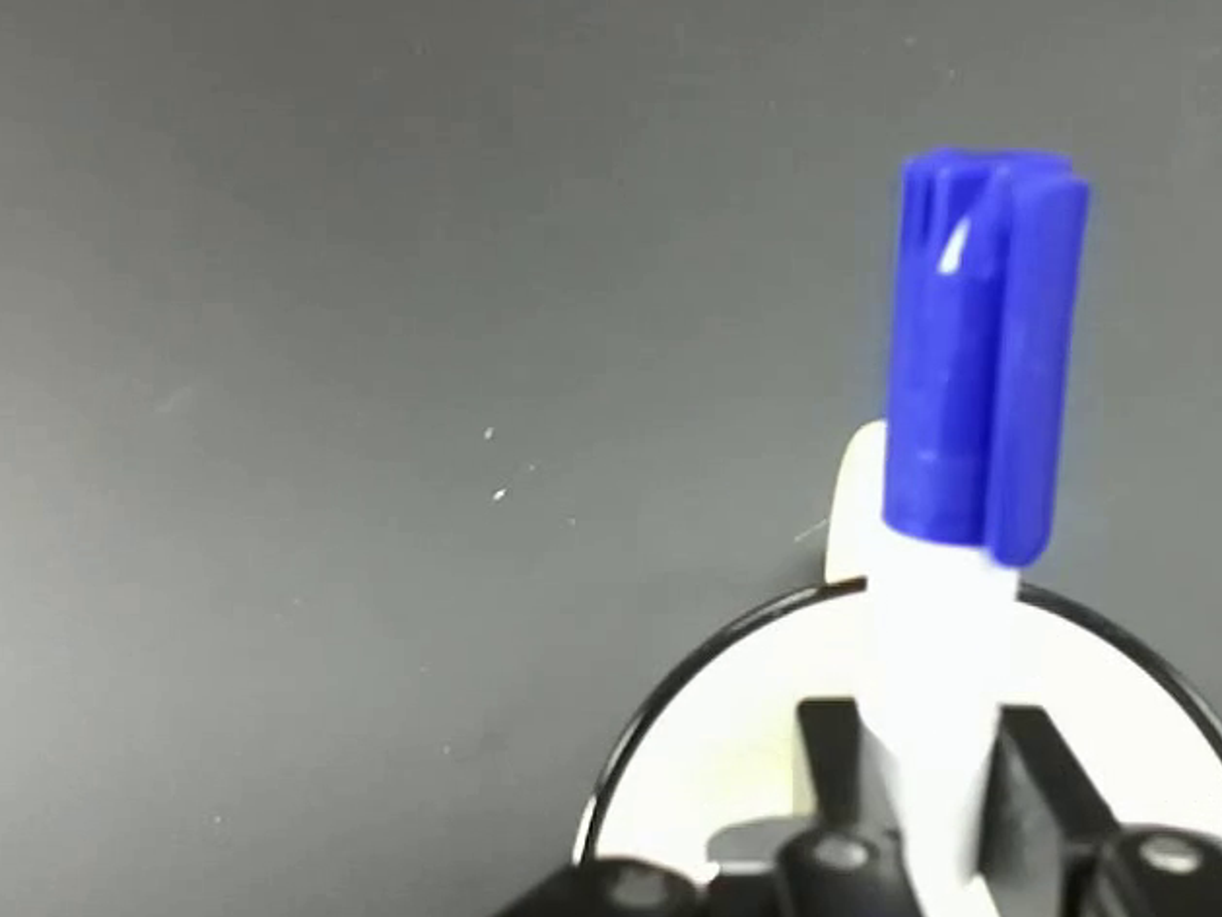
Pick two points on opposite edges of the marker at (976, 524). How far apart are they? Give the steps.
Physical size ≈ 1.7 cm
Edges: (882, 515), (1048, 531)
Apparent size = √((1048 − 882)² + (531 − 515)²) = 167 px
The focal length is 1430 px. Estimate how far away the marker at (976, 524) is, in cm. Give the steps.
Depth = focal length × physical size ÷ apparent size = 1430 × 1.7 ÷ 167 = 14.6 cm
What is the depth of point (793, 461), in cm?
28.7
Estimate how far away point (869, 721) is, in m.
0.161
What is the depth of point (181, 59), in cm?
30.3
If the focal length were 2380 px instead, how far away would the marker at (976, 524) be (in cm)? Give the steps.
Depth = focal length × physical size ÷ apparent size = 2380 × 1.7 ÷ 167 = 24.2 cm
